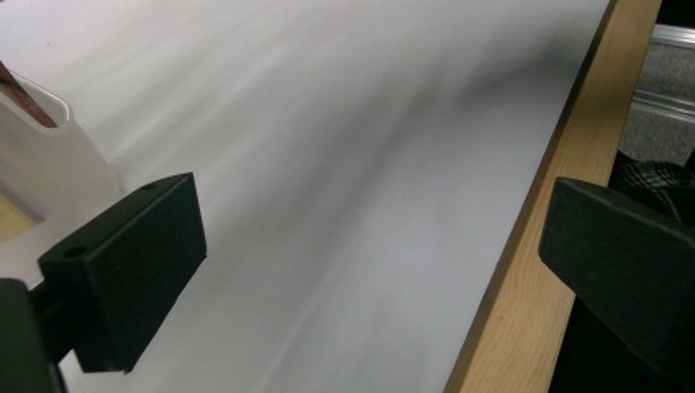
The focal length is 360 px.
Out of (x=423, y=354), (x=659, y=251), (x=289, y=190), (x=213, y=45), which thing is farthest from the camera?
(x=213, y=45)

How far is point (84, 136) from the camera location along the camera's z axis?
0.159 meters

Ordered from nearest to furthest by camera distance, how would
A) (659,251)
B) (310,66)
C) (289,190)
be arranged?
(659,251), (289,190), (310,66)

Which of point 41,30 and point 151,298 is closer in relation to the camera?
point 151,298

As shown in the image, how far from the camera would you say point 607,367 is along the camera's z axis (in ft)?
0.423

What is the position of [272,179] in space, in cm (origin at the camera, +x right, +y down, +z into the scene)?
(-3.9, -0.9, 18.8)

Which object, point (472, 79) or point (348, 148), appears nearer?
point (348, 148)

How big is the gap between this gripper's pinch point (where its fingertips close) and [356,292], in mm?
53

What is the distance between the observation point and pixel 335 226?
168 mm

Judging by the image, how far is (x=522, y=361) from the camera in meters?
0.136

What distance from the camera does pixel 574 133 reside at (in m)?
0.202

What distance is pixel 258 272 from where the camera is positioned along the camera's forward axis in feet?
0.516

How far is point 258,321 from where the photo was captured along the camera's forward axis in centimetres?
14.4

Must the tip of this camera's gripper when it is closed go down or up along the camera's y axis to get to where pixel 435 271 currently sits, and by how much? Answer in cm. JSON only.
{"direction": "down", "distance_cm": 3.0}

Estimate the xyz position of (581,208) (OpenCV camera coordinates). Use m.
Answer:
(0.055, 0.003, 0.083)

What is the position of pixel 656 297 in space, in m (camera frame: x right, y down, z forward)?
(0.058, 0.019, 0.066)

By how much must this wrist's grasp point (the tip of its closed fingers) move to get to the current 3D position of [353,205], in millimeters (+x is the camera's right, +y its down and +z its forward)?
(-7, 2, 63)

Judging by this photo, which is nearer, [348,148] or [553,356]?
[553,356]

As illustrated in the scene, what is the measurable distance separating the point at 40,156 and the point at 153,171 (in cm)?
6.0

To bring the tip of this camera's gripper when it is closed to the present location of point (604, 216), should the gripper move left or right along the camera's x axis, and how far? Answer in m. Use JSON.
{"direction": "right", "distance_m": 0.046}

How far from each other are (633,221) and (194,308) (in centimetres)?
15.1

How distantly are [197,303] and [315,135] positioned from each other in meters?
0.107

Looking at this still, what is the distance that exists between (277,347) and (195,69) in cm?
20.6

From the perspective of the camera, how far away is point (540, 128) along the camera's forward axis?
0.639 ft

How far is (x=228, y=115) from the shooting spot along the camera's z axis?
0.220 meters

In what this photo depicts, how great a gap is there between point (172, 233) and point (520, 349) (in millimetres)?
133

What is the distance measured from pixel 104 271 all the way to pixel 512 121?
0.659ft
